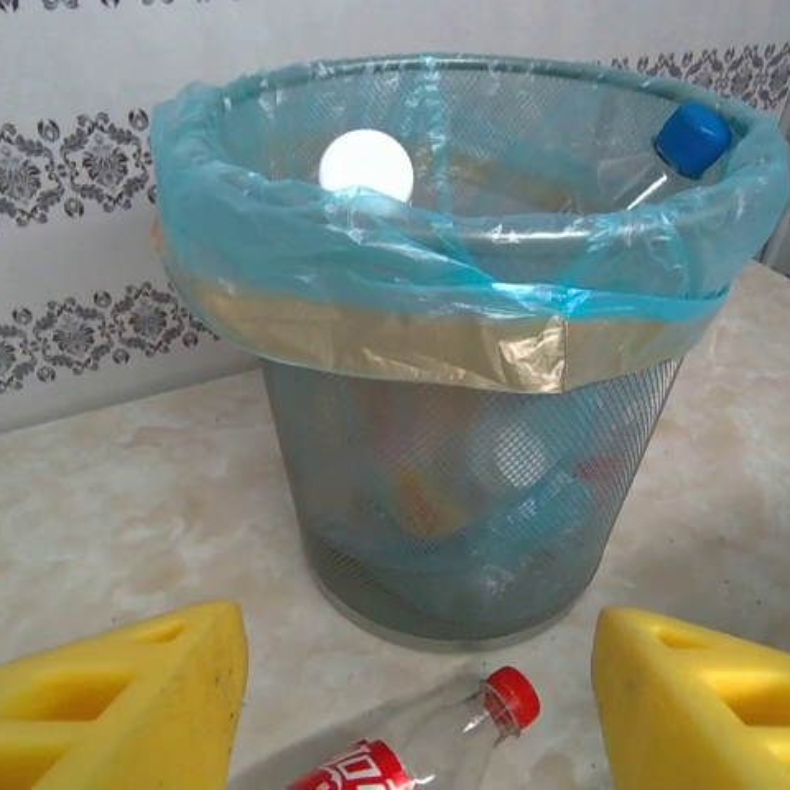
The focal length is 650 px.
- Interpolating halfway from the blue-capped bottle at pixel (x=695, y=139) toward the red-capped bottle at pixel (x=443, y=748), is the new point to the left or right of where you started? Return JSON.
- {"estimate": "left"}
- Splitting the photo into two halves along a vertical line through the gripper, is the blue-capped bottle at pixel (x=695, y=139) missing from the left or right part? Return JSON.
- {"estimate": "left"}
